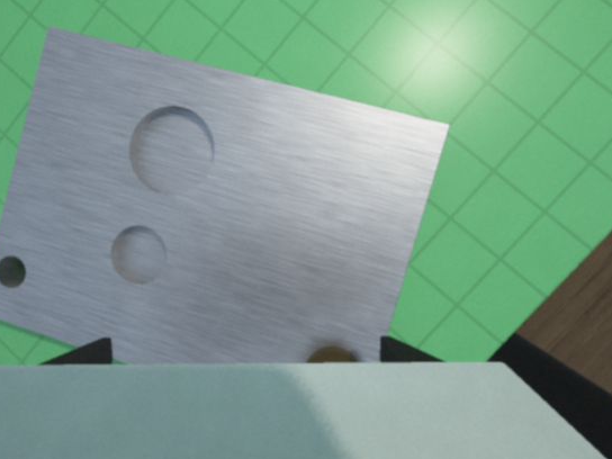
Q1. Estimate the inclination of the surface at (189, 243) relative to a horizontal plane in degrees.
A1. 0°

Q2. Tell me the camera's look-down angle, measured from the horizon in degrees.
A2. 86°

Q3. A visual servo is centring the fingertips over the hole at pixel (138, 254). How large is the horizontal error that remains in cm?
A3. 7.0 centimetres

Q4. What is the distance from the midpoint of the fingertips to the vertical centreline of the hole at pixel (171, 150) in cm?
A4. 9.7 centimetres

